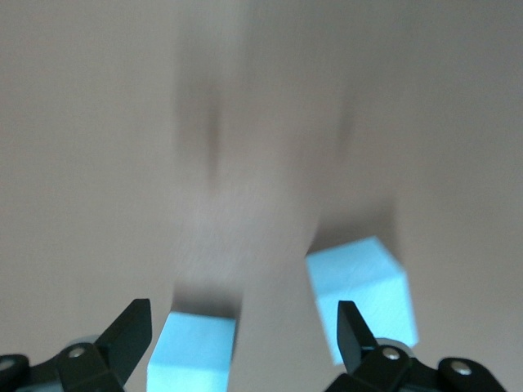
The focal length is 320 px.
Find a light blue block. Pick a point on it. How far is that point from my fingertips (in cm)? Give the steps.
Where the fingertips would meet: pixel (244, 319), depth ≈ 16.4 cm
Light blue block: pixel (358, 271), depth ≈ 22.5 cm
Forward = object depth - fingertip depth = 22.5 - 16.4 = 6.1 cm
Right of the fingertips ≈ 7.7 cm
Down from the fingertips ≈ -1.1 cm
Distance = √(forward² + right² + down²) = √(6.1² + 7.7² + (-1.1)²) = 9.9 cm
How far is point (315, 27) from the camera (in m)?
0.217
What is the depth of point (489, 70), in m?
0.226
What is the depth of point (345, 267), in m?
0.235
